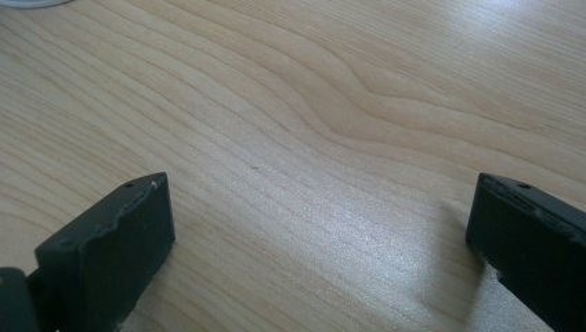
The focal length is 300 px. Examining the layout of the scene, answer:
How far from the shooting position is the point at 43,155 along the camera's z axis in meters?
0.110

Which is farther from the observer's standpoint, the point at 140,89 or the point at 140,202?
the point at 140,89

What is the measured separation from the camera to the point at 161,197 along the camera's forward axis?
78 millimetres

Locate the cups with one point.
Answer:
(26, 3)

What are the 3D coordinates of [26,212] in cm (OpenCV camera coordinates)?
(-8.9, 1.6, 10.1)

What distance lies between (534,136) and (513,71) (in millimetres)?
33

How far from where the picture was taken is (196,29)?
0.140 meters

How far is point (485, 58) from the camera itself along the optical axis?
13.1cm

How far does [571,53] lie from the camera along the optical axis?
132mm

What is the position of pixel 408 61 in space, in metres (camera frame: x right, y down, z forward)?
(0.051, -0.045, 0.131)

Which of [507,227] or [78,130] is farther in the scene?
[78,130]

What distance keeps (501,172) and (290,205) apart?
76 mm

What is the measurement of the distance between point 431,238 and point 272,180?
0.183 feet

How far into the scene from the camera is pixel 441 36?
137mm

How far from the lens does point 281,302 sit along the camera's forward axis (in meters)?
0.088

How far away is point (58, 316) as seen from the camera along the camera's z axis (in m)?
0.053

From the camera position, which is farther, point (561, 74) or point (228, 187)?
point (561, 74)

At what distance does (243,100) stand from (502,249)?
0.098 metres
